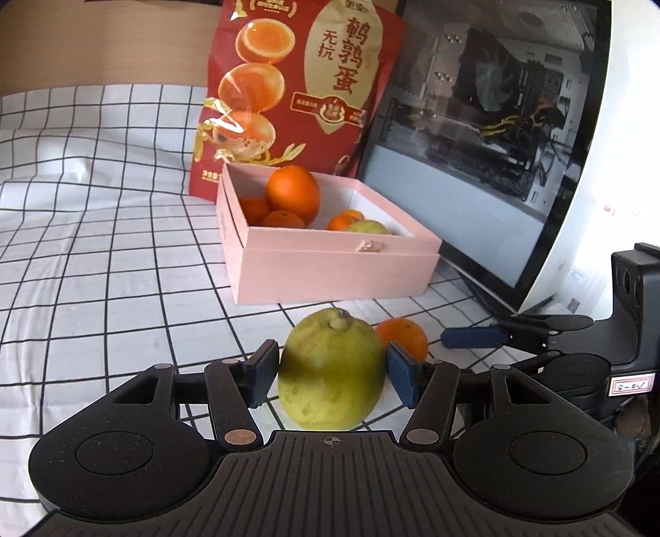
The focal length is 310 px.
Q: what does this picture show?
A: A black two-fingered gripper is at a yellow-green fruit on a checked cloth, with a pink box of fruit and a red snack bag behind it.
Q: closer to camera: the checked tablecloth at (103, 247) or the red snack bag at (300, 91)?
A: checked tablecloth
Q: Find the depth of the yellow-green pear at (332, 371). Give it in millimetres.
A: 119
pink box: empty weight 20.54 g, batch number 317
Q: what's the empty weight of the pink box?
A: 20.54 g
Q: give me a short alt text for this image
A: Robot gripper at a yellow-green fruit in front of a pink fruit box.
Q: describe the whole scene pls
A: A black gripper reaches over a white cloth with a dark grid pattern, its fingers on either side of a yellow-green fruit. Behind it are an orange fruit on the cloth, an open pink box holding more fruit, and a red bag with Chinese writing. A glossy dark-framed panel with reflections stands on the right, and a wooden surface shows at the top left.
